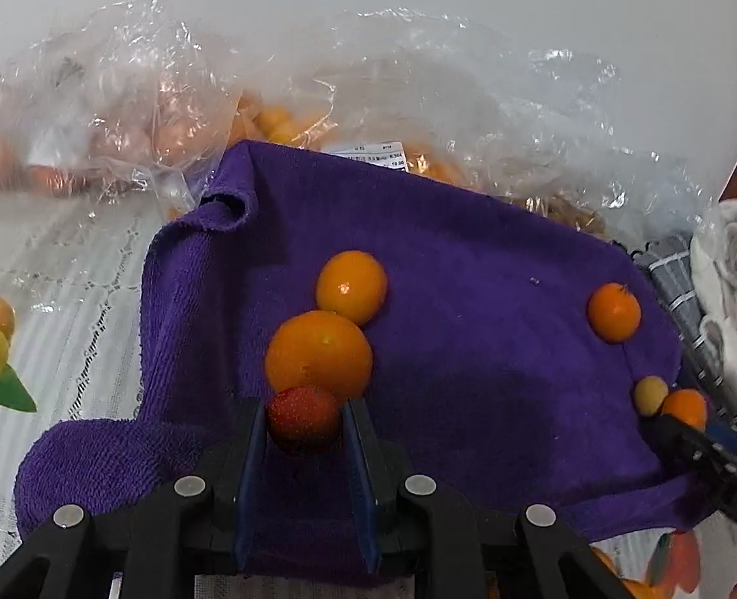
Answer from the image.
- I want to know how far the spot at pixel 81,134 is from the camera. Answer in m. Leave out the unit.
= 0.171
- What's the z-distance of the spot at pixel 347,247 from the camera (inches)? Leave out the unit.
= 8.9
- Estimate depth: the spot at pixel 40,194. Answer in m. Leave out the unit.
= 0.175
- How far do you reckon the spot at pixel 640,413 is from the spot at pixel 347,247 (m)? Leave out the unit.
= 0.217
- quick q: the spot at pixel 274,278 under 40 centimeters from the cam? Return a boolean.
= true
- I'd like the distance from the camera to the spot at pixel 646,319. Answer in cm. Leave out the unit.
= 26.5
